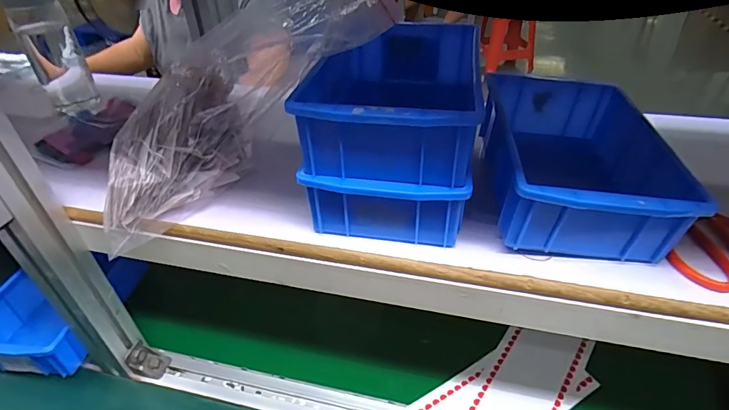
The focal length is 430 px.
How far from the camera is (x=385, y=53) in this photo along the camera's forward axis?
17.41 inches

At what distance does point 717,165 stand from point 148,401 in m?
0.665

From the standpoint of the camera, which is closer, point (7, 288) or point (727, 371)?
point (727, 371)

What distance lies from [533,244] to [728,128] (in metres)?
0.262

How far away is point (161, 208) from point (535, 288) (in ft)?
1.064

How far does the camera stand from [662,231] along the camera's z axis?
0.308 m

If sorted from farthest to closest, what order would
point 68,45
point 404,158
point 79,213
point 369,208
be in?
point 68,45 → point 79,213 → point 369,208 → point 404,158

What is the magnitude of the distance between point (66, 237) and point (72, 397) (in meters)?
0.222

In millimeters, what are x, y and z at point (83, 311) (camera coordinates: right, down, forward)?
(-292, 110, 446)

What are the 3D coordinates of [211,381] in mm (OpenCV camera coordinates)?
(-185, 213, 519)

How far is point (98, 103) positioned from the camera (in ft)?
1.890

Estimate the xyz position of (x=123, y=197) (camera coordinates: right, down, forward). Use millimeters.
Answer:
(-210, -7, 374)

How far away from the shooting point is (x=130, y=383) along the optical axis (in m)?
0.519

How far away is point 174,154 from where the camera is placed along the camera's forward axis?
37.5 cm

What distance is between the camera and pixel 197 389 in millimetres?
512

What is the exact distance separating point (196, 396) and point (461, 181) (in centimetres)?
41.1

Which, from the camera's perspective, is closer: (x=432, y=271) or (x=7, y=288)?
(x=432, y=271)

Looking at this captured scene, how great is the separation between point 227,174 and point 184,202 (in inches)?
1.97

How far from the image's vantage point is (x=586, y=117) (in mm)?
450

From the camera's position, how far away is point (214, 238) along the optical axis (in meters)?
0.376

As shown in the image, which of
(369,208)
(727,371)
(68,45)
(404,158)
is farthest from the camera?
(68,45)

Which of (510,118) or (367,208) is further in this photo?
(510,118)

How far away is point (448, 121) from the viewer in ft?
0.899
